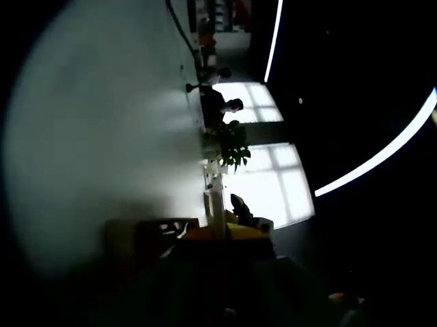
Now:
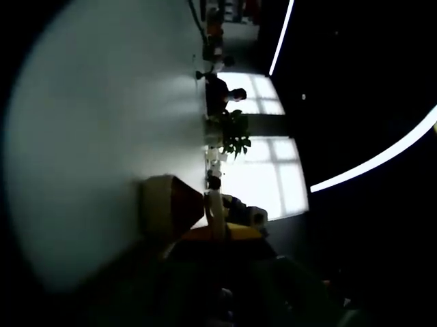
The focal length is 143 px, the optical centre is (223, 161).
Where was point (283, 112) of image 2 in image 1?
[281, 119]
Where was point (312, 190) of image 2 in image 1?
[316, 194]
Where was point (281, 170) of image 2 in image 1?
[284, 177]
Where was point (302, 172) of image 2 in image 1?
[305, 177]
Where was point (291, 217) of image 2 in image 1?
[297, 224]
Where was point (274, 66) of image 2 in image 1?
[268, 72]
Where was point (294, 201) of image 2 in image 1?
[299, 207]
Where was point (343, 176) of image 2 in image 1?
[346, 178]
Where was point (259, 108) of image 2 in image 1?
[257, 117]
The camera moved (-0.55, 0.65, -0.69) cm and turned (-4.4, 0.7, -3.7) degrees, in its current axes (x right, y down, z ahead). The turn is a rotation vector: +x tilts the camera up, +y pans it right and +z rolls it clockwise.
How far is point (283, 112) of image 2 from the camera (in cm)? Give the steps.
Same point in image 1: (281, 119)
Lens distortion: too large to triangulate
Estimated depth ≈ 326.4 cm
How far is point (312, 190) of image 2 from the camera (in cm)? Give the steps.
Same point in image 1: (316, 194)
Lens distortion: too large to triangulate
Estimated depth ≈ 264.2 cm
